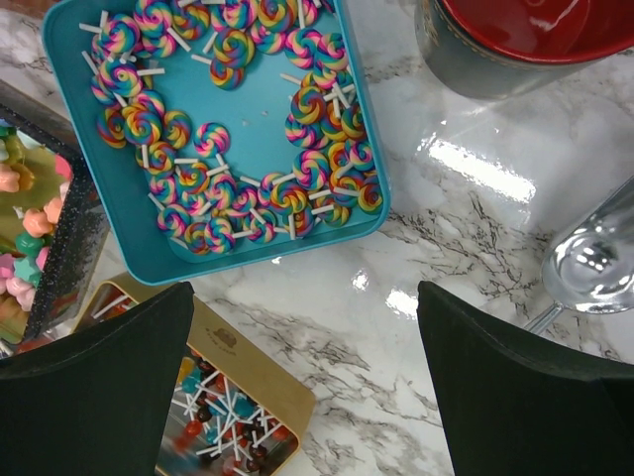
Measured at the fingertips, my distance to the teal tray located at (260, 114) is 17.2 centimetres.
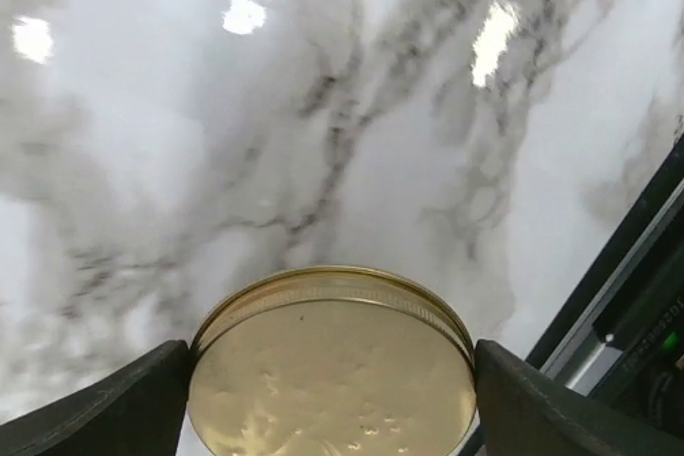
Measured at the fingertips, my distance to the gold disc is 1.7 centimetres.
